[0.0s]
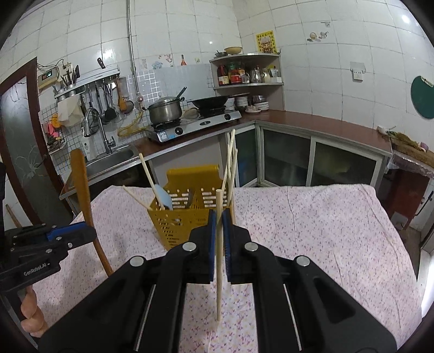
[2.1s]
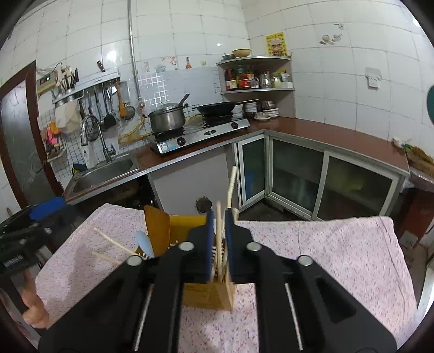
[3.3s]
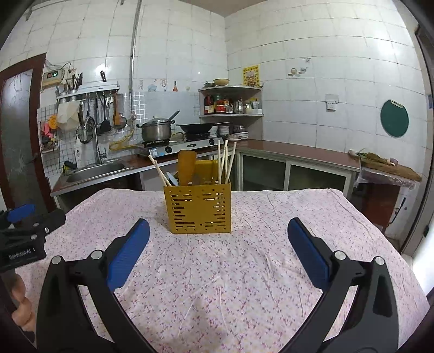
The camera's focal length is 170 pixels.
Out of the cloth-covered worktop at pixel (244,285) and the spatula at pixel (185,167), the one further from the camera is the spatula.
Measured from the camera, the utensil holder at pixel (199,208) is 38 cm away.
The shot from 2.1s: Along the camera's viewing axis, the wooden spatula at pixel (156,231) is 22 cm out.
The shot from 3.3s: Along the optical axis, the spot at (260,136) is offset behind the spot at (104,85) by 93 cm.
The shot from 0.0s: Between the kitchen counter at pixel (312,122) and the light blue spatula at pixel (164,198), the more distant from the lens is the kitchen counter.
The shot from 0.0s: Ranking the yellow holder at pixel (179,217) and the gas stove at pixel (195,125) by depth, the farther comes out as the gas stove.
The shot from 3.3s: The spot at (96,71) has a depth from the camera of 99 cm.
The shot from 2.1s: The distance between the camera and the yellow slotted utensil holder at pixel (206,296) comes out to 20 cm.
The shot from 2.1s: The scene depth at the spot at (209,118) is 125 cm.
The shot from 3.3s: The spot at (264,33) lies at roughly 145 cm from the camera.
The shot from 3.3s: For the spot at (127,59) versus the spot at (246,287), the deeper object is the spot at (127,59).
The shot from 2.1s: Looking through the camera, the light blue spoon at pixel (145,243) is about 25 cm away.
